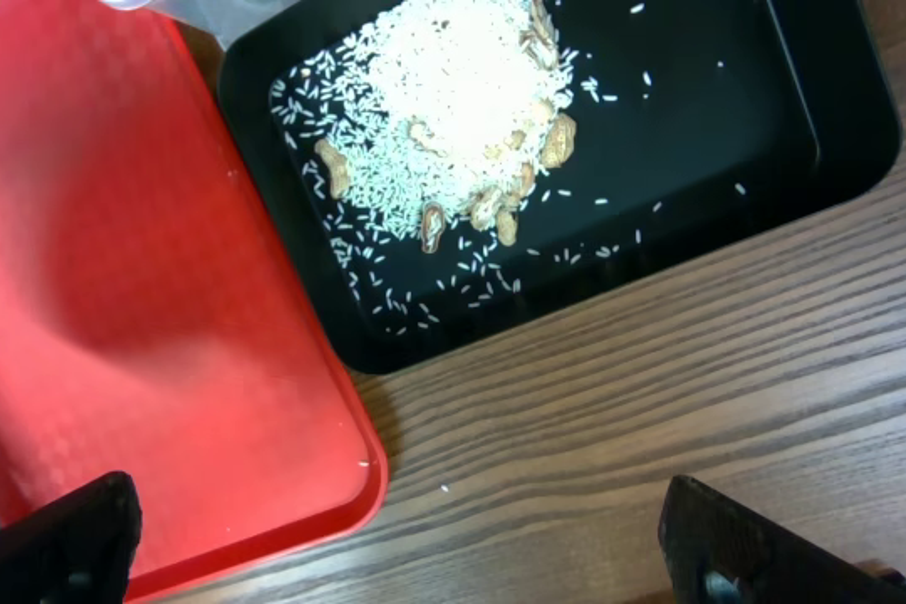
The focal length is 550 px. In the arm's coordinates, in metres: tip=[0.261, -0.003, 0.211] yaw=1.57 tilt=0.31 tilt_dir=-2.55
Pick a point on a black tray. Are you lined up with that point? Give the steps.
Black tray: pixel (775, 123)
Going straight down, the gripper lands at: (470, 298)
Offset right in the image ≈ 0.146 m
Offset up in the image ≈ 0.093 m
Image right, in the arm's axes = (cos(yaw), sin(yaw)) = (cos(1.57), sin(1.57)) = (0.001, 1.000)
Image up, in the arm's axes = (-sin(yaw), cos(yaw)) = (-1.000, 0.001)
Move = offset right × image right + offset up × image up = 0.146 × (0.001, 1.000) + 0.093 × (-1.000, 0.001) = (-0.093, 0.146) m
Goal = tip + move = (0.261, -0.003) + (-0.093, 0.146) = (0.168, 0.143) m
Length of the move = √((-0.093)² + 0.146²) = 0.173 m
Lined up (within 0.02 m)? 0.173 ≥ 0.02, so no
